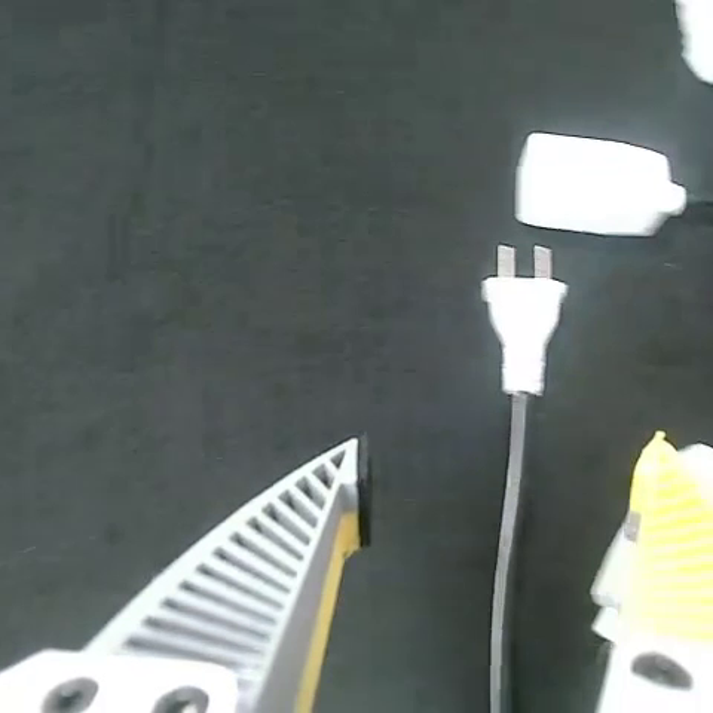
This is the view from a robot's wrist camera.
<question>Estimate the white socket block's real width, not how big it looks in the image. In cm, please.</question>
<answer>3.4</answer>
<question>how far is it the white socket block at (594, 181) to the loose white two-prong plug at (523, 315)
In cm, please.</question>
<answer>5.8</answer>
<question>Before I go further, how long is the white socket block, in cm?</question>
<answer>6.2</answer>
